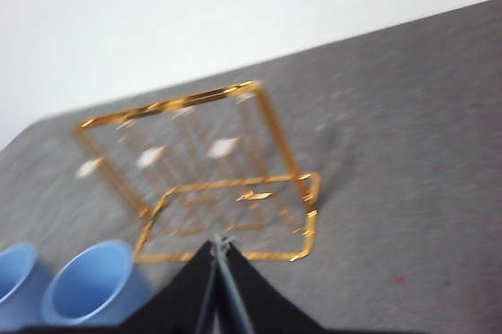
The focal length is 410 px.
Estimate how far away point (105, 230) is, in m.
0.577
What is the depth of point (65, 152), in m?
0.849
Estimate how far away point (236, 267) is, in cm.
10.9
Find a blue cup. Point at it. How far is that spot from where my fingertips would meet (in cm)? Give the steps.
Where the fingertips would meet: at (221, 249), depth ~ 13.4 cm
Blue cup: at (99, 289), depth ~ 39.9 cm
Forward = object depth - fingertip depth = 39.9 - 13.4 = 26.5 cm
Right of the fingertips ~ -11.9 cm
Down from the fingertips ~ 9.0 cm
Distance = sqrt(forward**2 + right**2 + down**2) = sqrt(26.5**2 + (-11.9)**2 + 9.0**2) = 30.4 cm
